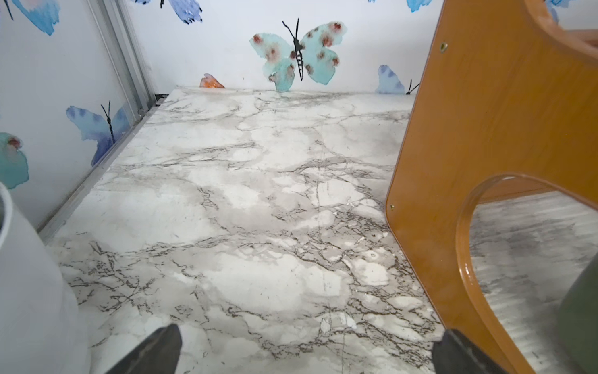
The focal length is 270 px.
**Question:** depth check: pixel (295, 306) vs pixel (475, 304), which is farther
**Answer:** Pixel (295, 306).

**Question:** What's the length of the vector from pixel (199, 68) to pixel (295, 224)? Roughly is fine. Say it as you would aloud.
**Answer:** Thirty-four centimetres.

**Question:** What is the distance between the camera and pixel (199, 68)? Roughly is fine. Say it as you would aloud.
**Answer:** Forty-five centimetres.

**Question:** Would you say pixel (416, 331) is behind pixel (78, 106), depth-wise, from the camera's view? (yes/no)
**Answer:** No.

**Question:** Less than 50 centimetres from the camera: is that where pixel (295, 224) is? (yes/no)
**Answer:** Yes.

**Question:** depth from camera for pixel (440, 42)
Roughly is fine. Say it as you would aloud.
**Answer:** Seventeen centimetres.

